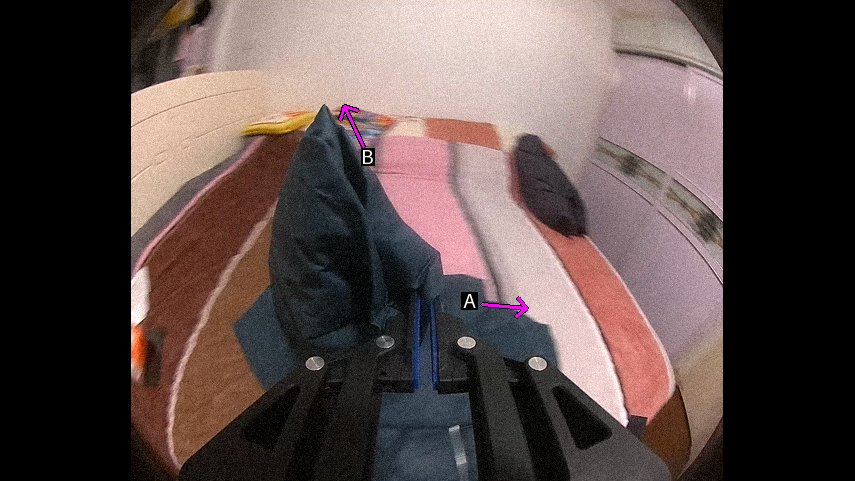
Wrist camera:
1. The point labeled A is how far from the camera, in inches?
20.0 inches
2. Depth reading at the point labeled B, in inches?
44.7 inches
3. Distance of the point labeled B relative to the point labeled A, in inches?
53.4 inches
